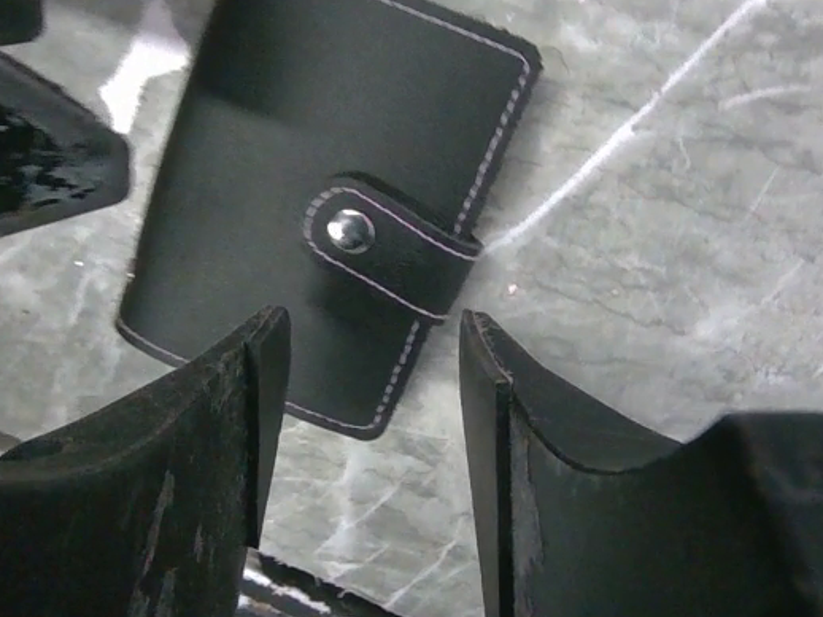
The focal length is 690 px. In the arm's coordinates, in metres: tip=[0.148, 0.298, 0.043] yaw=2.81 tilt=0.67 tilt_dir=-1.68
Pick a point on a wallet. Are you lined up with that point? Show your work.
Wallet: pixel (356, 91)
Going straight down, the gripper lands at: (389, 305)
Gap right in the picture ≈ -0.007 m
Gap up in the picture ≈ 0.051 m
Picture right, in the arm's axes = (cos(yaw), sin(yaw)) = (cos(2.81), sin(2.81)) = (-0.946, 0.326)
Picture up, in the arm's axes = (-sin(yaw), cos(yaw)) = (-0.326, -0.946)
Move = gap right * picture right + gap up * picture up = -0.007 * (-0.946, 0.326) + 0.051 * (-0.326, -0.946) = (-0.010, -0.051) m
New position = tip + move = (0.148, 0.298) + (-0.010, -0.051) = (0.138, 0.247) m
Distance to move = sqrt((-0.010)^2 + (-0.051)^2) = 0.052 m
Lined up (within 0.02 m)? 0.052 >= 0.02, so no
